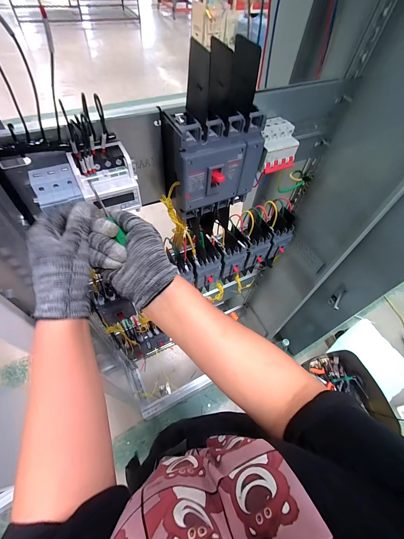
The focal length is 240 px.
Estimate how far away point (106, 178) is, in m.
0.320
